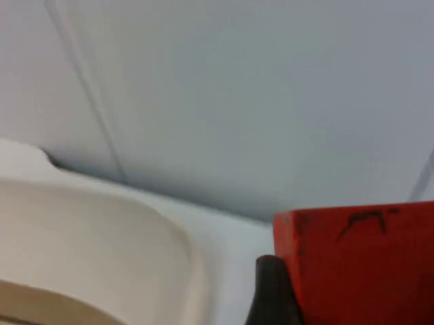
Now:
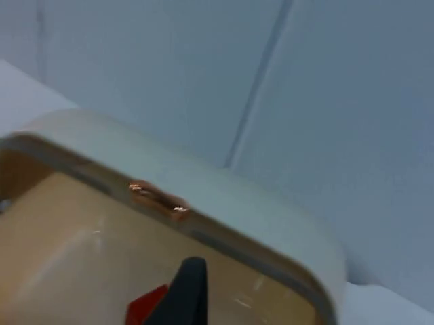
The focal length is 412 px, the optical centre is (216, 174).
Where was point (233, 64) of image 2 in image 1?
[34, 28]
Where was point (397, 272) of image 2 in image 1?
[304, 188]
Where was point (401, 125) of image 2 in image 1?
[219, 40]
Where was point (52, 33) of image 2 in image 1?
out of view
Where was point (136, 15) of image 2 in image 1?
out of view
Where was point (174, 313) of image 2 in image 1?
on the gripper
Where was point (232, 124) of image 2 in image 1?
[77, 90]
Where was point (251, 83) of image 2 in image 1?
[63, 42]
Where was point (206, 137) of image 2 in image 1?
[66, 112]
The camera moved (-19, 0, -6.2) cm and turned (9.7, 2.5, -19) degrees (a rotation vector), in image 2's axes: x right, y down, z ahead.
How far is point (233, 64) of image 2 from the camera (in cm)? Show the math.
In image 1: (34, 28)
Lens distortion: small
Corrected for the turn = (34, 28) rotated by (-9.7, -2.5, 19) degrees = (68, 49)
Shift in x = 68 - 233 = -165 px
Pixels from centre = 68 - 216 = -148 px
Depth = (focal length · move right - pixels from centre · move ahead) / shift = (412 · (-19) - (-148) · (-6.2)) / (-165) = (-7828 - 917.6) / (-165) = -8745.6 / (-165) = 53.0 cm
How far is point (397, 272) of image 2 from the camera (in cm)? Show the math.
In image 1: (304, 188)
Lens distortion: small
Corrected for the turn = (304, 188) rotated by (-9.7, -2.5, 19) degrees = (267, 283)
Shift in x = 267 - 397 = -130 px
Pixels from centre = 267 - 216 = 51 px
Depth = (focal length · move right - pixels from centre · move ahead) / shift = (412 · (-19) - 51 · (-6.2)) / (-130) = (-7828 - (-316.2)) / (-130) = -7511.8 / (-130) = 57.8 cm
